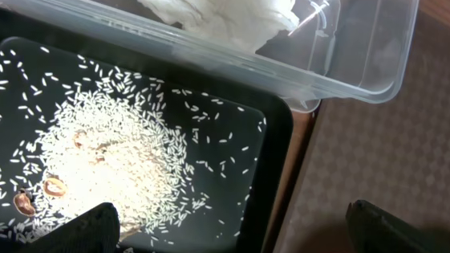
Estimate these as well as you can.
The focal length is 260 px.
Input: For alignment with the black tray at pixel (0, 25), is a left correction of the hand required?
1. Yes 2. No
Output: 1
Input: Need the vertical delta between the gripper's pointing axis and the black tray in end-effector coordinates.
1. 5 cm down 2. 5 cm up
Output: 2
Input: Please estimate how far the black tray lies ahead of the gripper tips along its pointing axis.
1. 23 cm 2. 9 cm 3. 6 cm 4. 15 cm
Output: 4
